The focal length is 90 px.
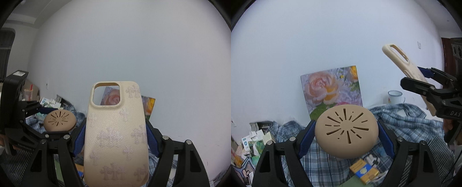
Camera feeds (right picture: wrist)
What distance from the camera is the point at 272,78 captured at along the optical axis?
0.346 meters

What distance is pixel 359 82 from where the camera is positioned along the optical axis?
0.540 meters

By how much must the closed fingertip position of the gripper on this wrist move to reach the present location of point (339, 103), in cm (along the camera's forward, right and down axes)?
(33.4, -3.8, -0.3)

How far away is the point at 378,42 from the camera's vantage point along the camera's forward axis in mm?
497

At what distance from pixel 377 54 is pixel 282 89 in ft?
2.027

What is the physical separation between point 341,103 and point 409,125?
1.233 ft

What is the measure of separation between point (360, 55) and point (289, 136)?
575 mm

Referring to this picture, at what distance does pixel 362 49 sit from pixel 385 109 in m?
0.384

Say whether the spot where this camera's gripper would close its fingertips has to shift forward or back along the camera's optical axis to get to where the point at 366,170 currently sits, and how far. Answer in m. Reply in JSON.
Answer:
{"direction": "forward", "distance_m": 0.063}

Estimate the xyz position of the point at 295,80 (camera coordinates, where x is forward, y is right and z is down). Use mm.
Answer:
(402, -266, -87)

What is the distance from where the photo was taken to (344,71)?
17.89 inches

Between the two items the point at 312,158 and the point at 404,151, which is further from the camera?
the point at 312,158

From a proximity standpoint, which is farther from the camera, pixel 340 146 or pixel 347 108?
pixel 347 108

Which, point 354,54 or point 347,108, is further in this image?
point 354,54

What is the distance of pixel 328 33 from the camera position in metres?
0.382

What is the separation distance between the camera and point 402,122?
38.4 cm

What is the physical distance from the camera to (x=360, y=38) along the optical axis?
1.480 ft

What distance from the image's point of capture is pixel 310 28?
1.112 feet

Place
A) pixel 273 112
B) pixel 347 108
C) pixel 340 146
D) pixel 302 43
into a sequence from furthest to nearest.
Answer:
pixel 273 112, pixel 302 43, pixel 347 108, pixel 340 146

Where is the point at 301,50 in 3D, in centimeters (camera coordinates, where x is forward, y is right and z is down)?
(36.4, -23.3, -24.0)

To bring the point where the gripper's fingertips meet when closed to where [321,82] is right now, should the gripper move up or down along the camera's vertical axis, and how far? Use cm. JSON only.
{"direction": "up", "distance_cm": 10.6}

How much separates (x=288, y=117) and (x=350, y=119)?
0.493 m

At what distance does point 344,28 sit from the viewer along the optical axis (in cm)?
39.8

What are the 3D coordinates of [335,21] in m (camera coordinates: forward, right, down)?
(0.367, -0.062, -0.431)

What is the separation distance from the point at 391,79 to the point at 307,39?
0.637 meters

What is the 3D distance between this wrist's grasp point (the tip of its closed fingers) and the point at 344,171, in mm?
233

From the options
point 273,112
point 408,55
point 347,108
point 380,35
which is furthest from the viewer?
point 408,55
